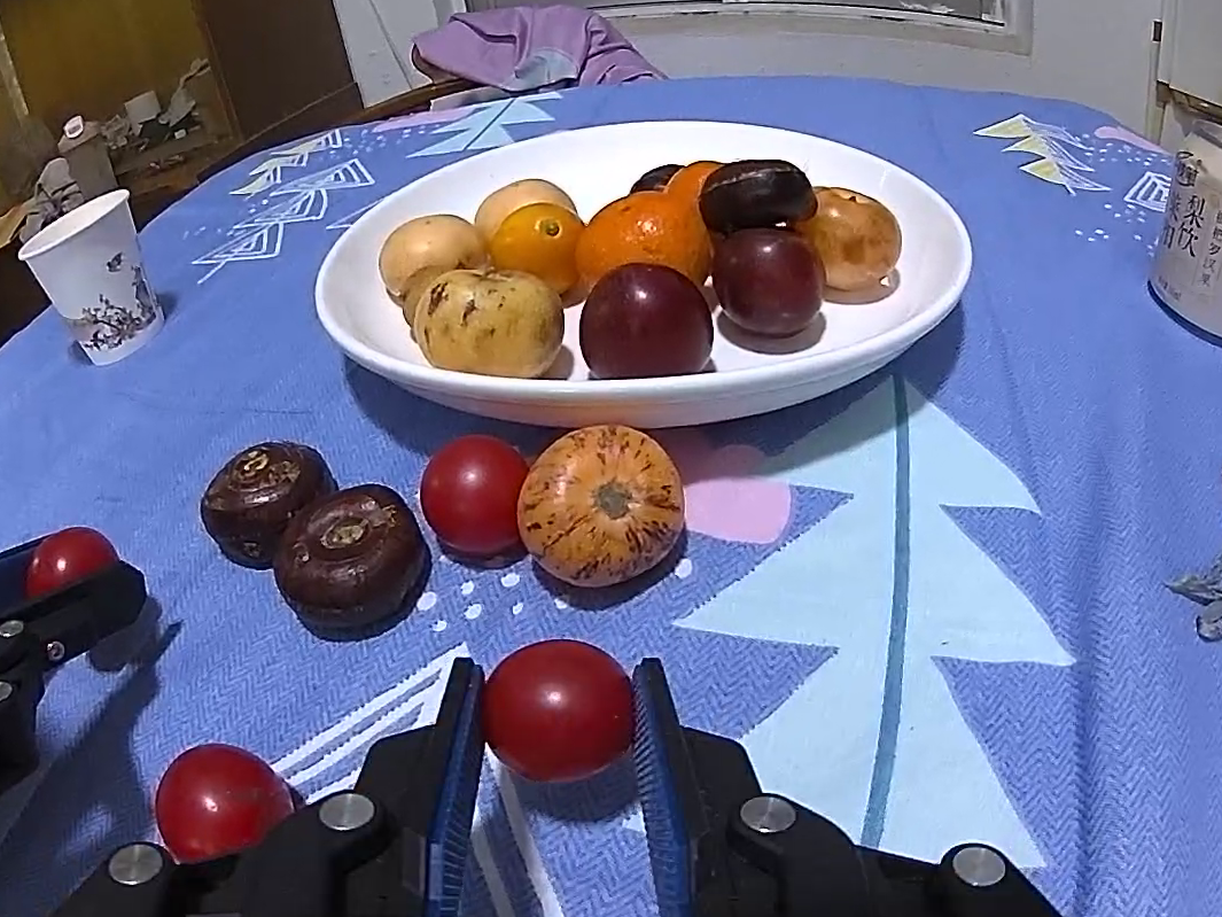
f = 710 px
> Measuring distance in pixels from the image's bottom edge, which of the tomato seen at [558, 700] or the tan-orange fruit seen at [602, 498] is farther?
the tan-orange fruit
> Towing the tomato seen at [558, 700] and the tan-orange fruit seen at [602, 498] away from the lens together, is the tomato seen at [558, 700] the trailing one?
yes
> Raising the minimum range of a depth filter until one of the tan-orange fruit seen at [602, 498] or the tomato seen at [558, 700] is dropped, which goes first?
the tomato
